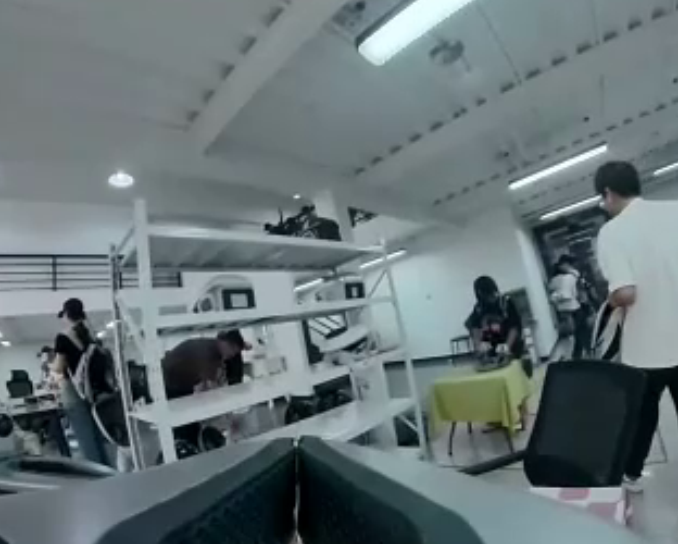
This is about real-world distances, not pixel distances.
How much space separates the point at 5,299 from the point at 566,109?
949.4 cm

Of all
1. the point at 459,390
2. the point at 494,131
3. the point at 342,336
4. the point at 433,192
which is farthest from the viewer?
the point at 433,192

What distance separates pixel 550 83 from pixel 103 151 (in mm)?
3634

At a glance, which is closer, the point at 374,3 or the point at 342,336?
the point at 374,3

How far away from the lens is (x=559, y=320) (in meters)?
5.721

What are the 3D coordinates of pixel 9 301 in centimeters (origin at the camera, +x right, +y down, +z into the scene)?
(-656.0, 57.2, 469.5)

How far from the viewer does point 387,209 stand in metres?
4.097

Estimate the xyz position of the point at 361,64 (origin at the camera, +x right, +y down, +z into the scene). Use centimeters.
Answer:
(18.2, -141.4, 204.6)

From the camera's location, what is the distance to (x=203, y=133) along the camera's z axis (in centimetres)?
212.7

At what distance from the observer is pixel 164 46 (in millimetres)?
1482

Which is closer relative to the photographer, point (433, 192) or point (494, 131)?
point (494, 131)

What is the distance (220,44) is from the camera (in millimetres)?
1600

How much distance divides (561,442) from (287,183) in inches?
107.30

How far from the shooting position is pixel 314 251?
7.551 ft

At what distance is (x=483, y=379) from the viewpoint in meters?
2.432

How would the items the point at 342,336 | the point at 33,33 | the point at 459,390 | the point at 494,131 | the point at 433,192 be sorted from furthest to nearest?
1. the point at 433,192
2. the point at 494,131
3. the point at 459,390
4. the point at 342,336
5. the point at 33,33

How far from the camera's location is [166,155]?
2159 mm

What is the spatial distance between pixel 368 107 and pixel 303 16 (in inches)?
47.13

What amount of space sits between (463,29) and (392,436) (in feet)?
10.866

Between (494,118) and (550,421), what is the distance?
104.65 inches

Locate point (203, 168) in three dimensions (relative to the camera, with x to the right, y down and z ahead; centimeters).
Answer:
(-106.2, -82.9, 240.1)

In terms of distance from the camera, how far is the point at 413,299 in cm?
602.1

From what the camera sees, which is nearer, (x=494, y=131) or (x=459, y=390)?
(x=459, y=390)
